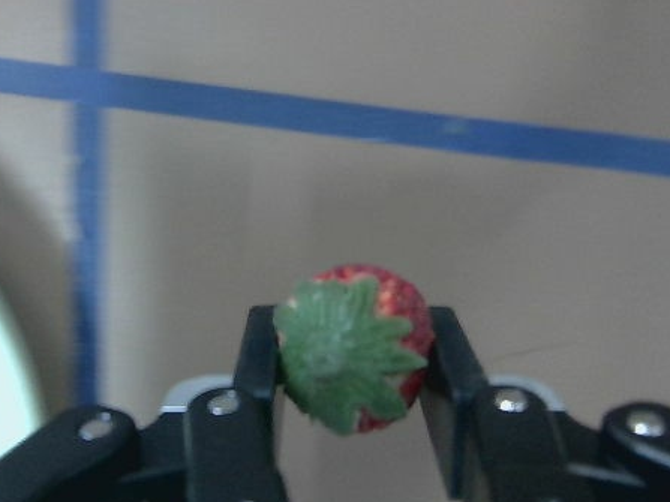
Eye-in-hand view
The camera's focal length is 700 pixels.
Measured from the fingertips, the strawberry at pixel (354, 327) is 0.03 meters away.
